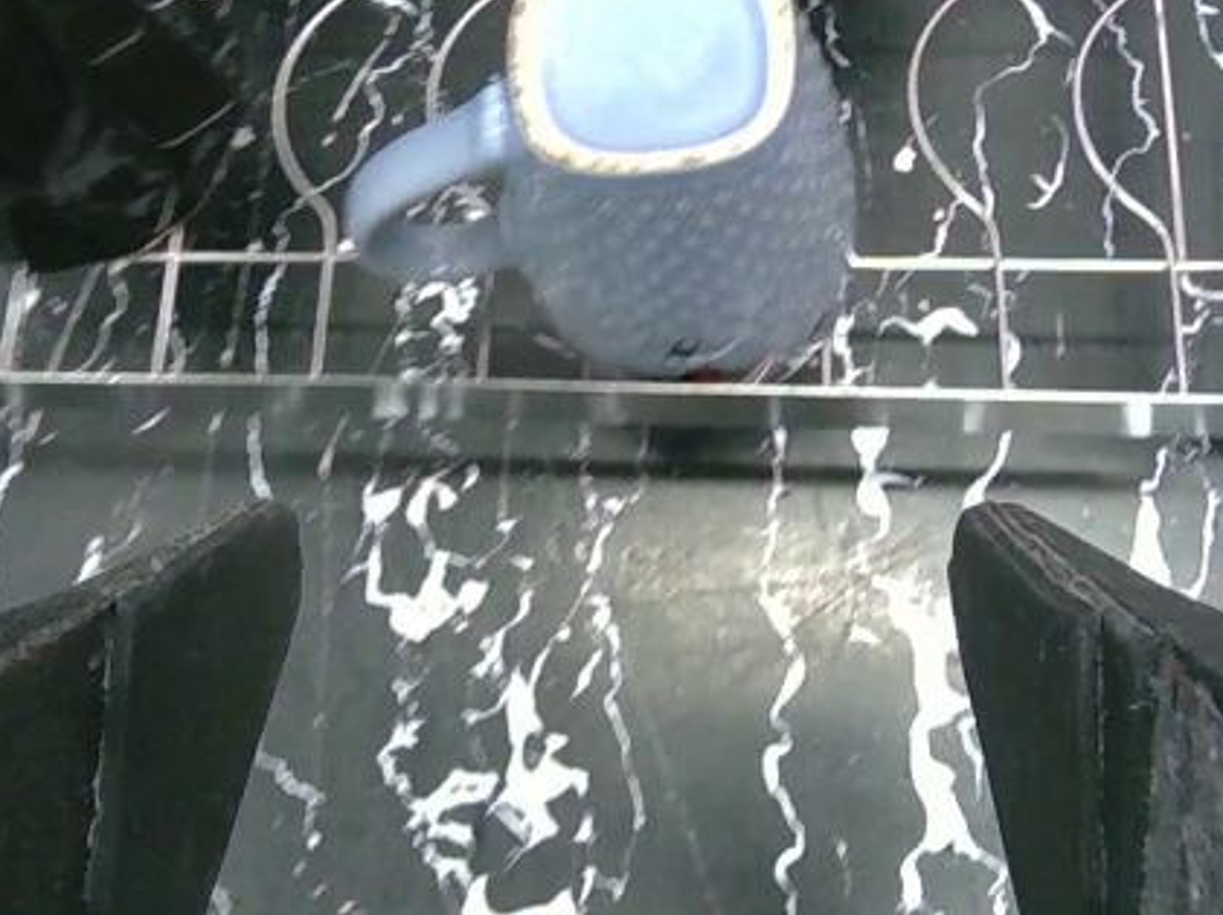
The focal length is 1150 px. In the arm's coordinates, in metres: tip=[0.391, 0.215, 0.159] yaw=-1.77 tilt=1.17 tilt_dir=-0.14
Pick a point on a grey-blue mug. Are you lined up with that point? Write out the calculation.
Grey-blue mug: at (672, 152)
Where the gripper would land, going straight down: (710, 619)
Gap right in the image ≈ 0.005 m (measured in the arm's xy plane; from this camera angle, the point appears left of the landing spot)
Gap up in the image ≈ 0.054 m
Image right, in the arm's axes = (cos(yaw), sin(yaw)) = (cos(-1.77), sin(-1.77)) = (-0.198, -0.980)
Image up, in the arm's axes = (-sin(yaw), cos(yaw)) = (0.980, -0.198)
Move = gap right × image right + gap up × image up = 0.005 × (-0.198, -0.980) + 0.054 × (0.980, -0.198) = (0.052, -0.016) m
Goal = tip + move = (0.391, 0.215) + (0.052, -0.016) = (0.443, 0.199) m
Distance to move = √(0.052² + (-0.016)²) = 0.054 m
Lined up (within 0.02 m)? 0.054 ≥ 0.02, so no
